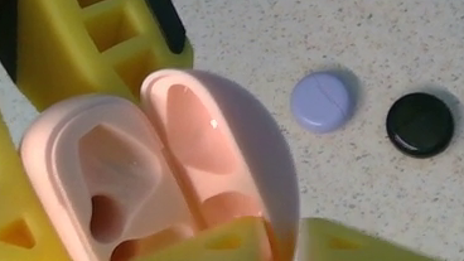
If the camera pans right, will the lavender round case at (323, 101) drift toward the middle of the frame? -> Yes
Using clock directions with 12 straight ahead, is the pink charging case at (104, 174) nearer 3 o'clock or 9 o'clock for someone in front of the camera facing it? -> 3 o'clock
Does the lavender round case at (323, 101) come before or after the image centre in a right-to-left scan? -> Before
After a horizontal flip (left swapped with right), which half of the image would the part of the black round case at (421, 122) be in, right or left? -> Left
